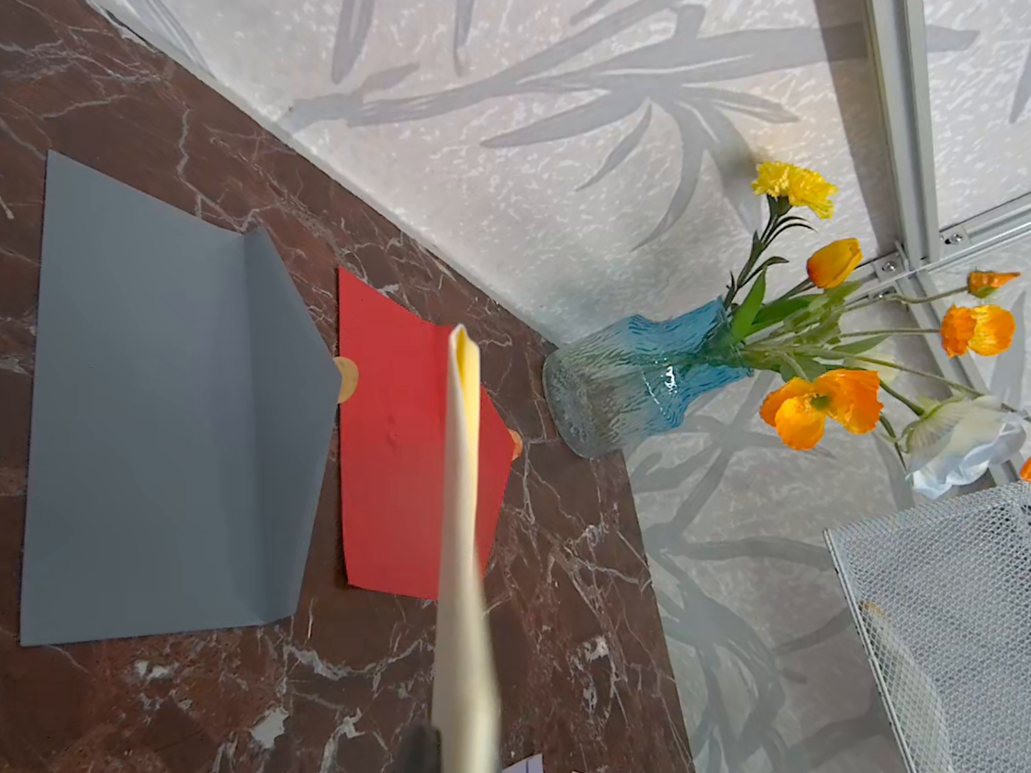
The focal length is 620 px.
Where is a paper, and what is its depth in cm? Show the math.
Pixel: (184, 365)
Opposite edges: (171, 631), (196, 218)
Span in the image = √((196 − 171)² + (631 − 218)²) = 414 px
True span ≈ 21.9 cm
Depth = focal length × true span ÷ span in the image = 620 × 21.9 ÷ 414 = 32.8 cm
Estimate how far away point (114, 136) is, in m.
0.342
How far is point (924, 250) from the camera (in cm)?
70.3
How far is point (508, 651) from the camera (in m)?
0.475
